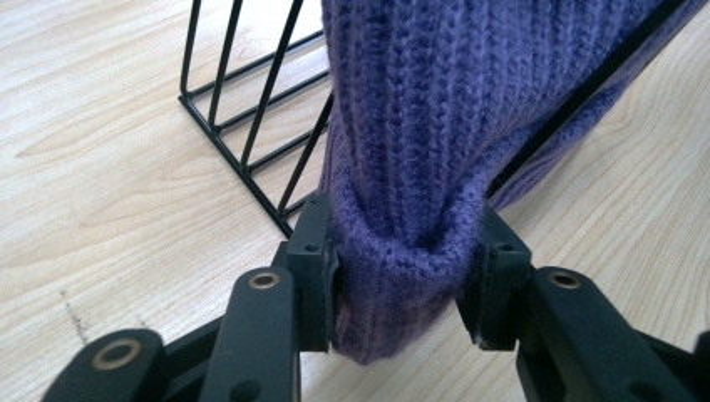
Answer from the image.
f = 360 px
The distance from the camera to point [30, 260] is 6.3in.
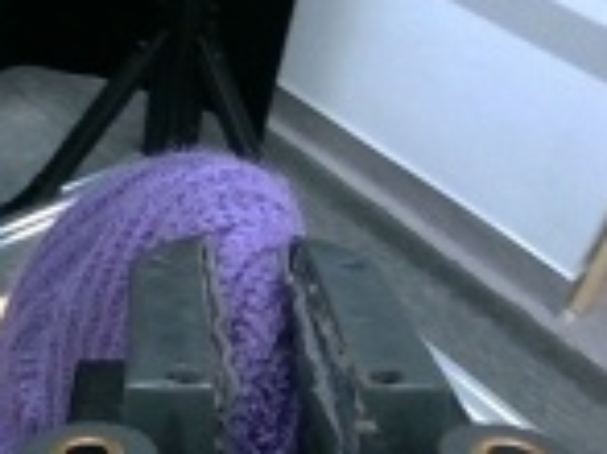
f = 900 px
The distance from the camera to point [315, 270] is 4.2in.
